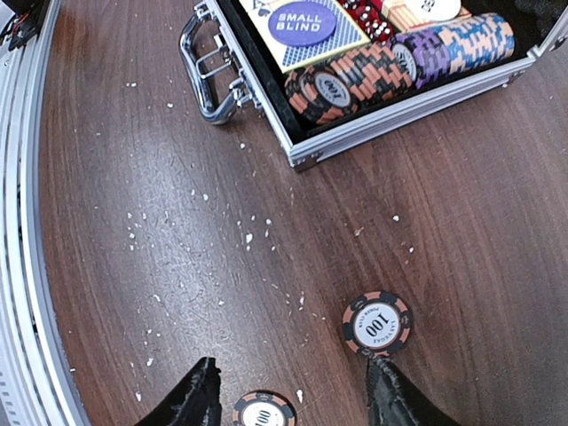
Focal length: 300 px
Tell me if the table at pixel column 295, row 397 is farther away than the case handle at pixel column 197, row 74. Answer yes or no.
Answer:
No
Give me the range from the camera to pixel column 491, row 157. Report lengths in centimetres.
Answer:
~17.6 centimeters
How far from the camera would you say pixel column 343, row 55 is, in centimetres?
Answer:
~16.0 centimeters
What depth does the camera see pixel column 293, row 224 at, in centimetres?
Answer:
~18.3 centimeters
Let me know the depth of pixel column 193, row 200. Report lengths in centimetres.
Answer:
~19.3 centimeters
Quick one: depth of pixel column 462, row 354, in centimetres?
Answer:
~15.4 centimeters
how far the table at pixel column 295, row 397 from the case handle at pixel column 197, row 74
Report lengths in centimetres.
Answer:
~23.1 centimeters
